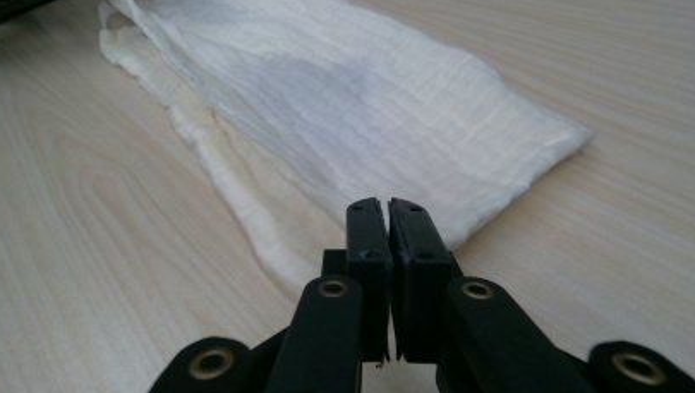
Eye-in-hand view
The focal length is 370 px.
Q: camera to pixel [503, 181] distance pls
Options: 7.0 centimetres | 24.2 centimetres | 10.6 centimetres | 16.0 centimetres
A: 16.0 centimetres
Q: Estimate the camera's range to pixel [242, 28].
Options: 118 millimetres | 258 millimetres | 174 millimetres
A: 258 millimetres
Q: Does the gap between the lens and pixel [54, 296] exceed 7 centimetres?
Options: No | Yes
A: Yes
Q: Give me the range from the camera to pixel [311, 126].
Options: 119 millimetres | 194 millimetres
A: 194 millimetres
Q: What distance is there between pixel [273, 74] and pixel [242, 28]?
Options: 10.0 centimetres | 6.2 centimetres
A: 6.2 centimetres
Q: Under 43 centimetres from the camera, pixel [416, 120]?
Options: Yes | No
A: Yes
